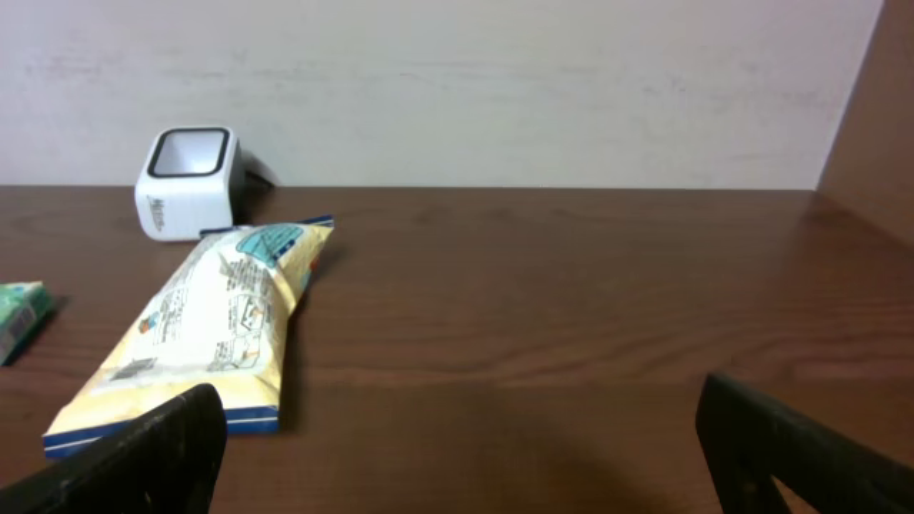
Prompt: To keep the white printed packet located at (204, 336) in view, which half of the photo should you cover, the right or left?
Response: right

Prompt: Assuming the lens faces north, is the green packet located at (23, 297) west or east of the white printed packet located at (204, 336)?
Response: west

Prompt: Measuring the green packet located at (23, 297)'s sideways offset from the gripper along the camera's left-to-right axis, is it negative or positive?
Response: negative

